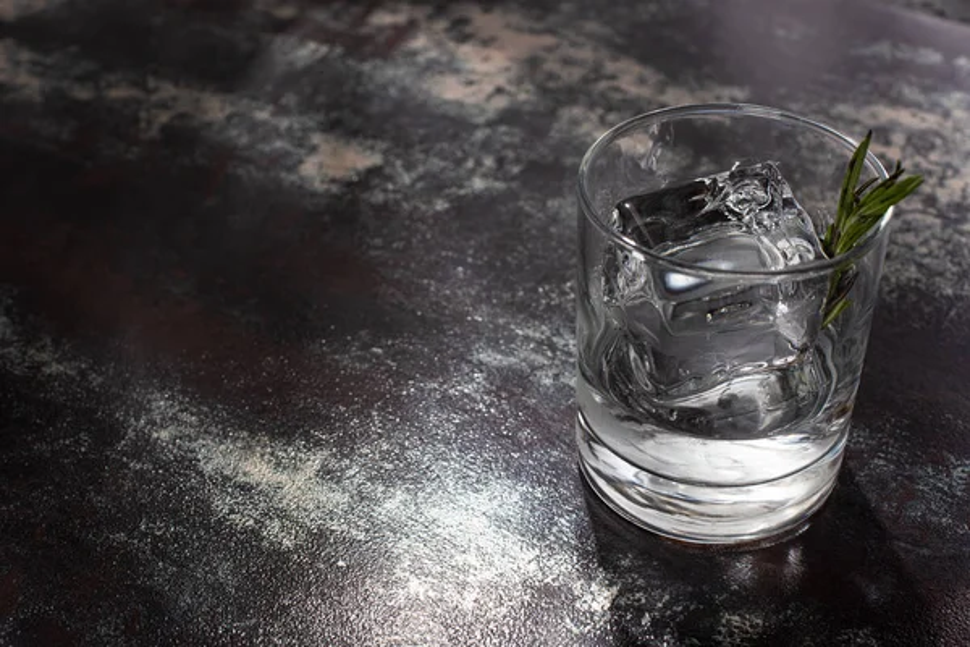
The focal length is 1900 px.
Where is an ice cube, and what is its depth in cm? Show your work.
Location: (712, 306)
Edge pixels: (636, 376), (788, 185)
Span in the image = √((788 − 636)² + (376 − 185)²) = 244 px
Physical span ≈ 6.8 cm
Distance = focal length × physical span ÷ span in the image = 1900 × 6.8 ÷ 244 = 53.0 cm
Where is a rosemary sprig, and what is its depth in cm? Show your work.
Location: (859, 220)
Edge pixels: (822, 325), (872, 131)
Span in the image = √((872 − 822)² + (325 − 131)²) = 200 px
Physical span ≈ 5.4 cm
Distance = focal length × physical span ÷ span in the image = 1900 × 5.4 ÷ 200 = 51.3 cm
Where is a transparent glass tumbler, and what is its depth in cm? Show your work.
Location: (718, 321)
Edge pixels: (712, 541), (725, 107)
Span in the image = √((725 − 712)² + (541 − 107)²) = 434 px
Physical span ≈ 12.1 cm
Distance = focal length × physical span ÷ span in the image = 1900 × 12.1 ÷ 434 = 53.0 cm
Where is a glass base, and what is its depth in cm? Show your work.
Location: (705, 500)
Edge pixels: (586, 477), (822, 503)
Span in the image = √((822 − 586)² + (503 − 477)²) = 237 px
Physical span ≈ 6.7 cm
Distance = focal length × physical span ÷ span in the image = 1900 × 6.7 ÷ 237 = 53.7 cm
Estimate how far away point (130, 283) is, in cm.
65.1
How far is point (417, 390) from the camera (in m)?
0.596
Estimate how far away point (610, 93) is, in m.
0.749
